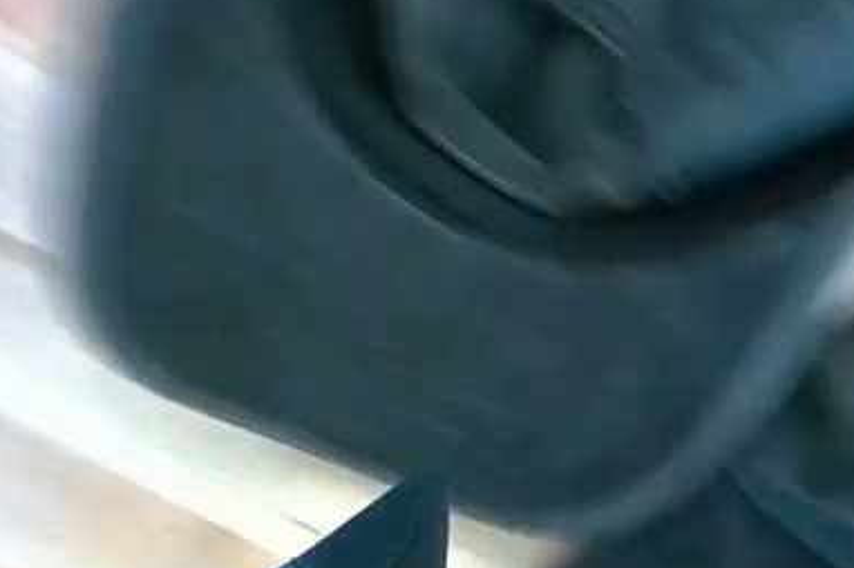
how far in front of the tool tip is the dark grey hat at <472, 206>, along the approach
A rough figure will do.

Roughly 11 centimetres.

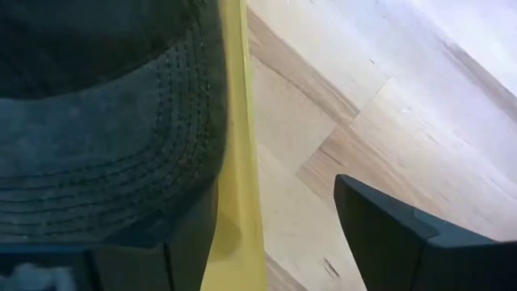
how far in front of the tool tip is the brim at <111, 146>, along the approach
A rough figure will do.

Roughly 3 centimetres.

